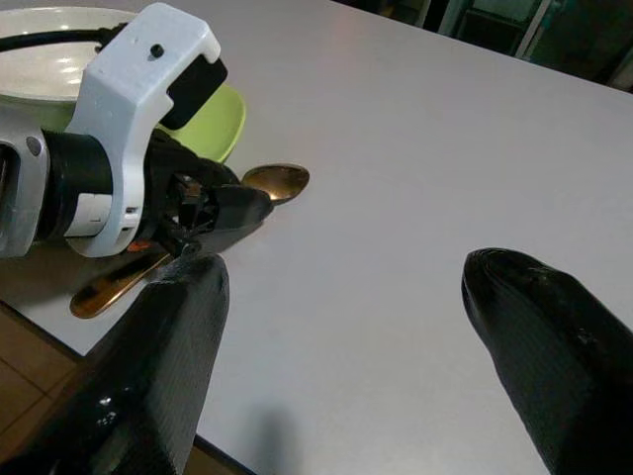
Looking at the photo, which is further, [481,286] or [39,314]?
[39,314]

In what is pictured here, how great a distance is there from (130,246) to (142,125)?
0.062m

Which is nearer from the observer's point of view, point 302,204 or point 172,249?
point 172,249

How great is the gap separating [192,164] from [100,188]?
0.160ft

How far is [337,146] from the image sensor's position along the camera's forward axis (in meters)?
0.356

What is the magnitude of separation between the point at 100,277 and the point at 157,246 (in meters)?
0.035

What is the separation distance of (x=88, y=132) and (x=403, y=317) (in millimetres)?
187

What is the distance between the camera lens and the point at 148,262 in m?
0.228

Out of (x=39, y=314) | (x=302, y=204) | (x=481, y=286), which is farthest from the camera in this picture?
(x=302, y=204)

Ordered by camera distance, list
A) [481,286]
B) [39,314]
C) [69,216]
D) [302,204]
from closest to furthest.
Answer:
[481,286] < [69,216] < [39,314] < [302,204]

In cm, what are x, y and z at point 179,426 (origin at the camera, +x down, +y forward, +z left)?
(3.3, 6.8, 2.3)

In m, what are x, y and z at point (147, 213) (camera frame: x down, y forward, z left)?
(-0.009, 0.178, 0.075)

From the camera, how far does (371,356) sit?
0.220m

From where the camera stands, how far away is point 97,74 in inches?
6.36

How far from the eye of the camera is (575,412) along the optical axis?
64 millimetres

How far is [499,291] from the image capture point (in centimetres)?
8.3

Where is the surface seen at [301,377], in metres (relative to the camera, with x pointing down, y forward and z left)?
(0.075, 0.208, 0.008)

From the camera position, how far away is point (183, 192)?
18.6 cm

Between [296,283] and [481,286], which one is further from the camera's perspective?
[296,283]

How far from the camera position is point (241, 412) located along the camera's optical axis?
0.193 metres

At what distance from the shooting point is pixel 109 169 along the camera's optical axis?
16.3 cm

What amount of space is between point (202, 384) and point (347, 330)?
0.155m

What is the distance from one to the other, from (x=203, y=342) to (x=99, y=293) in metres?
0.166
